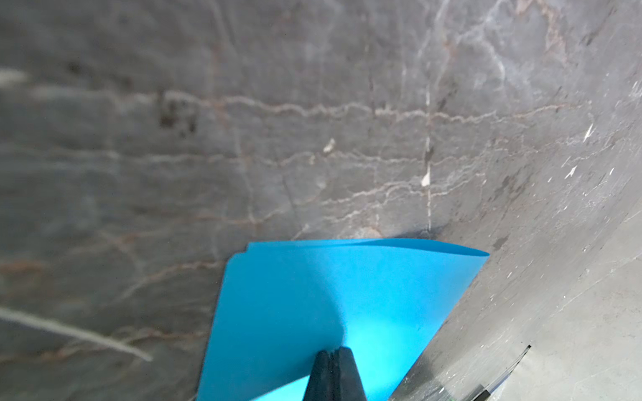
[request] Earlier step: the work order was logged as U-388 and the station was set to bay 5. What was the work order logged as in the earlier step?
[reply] The work order was logged as U-388.
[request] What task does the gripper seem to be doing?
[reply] Handling or folding a blue sheet
[request] Given 100 mm, is the sheet at (324, 300) nearer the camera than that? Answer yes or no.
[reply] yes
[request] Depth ordering question: the spot at (611, 76) in front of the spot at (187, 321) relative to the camera? Answer yes or no.
[reply] no
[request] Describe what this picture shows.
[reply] A folded blue sheet lies on a grey, veined stone-like surface, with dark gripper tips at the bottom edge of the view.
